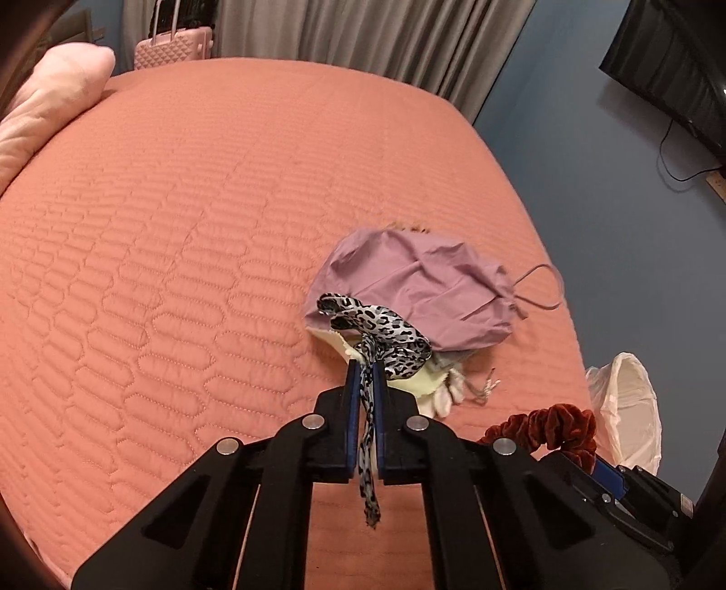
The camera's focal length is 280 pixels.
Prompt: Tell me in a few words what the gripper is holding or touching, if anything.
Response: A leopard-print strip of fabric

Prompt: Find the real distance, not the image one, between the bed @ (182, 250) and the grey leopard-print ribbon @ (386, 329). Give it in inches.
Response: 8.1 in

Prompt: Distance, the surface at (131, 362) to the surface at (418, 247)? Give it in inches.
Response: 9.5 in

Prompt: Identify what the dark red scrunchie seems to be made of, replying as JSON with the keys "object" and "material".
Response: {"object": "dark red scrunchie", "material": "velvet-like fabric"}

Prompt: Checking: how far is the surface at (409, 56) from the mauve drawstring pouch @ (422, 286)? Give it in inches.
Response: 56.7 in

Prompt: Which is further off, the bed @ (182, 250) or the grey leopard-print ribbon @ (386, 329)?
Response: the bed

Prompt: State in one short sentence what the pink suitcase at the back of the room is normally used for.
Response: It is used for carrying clothes and belongings when travelling.

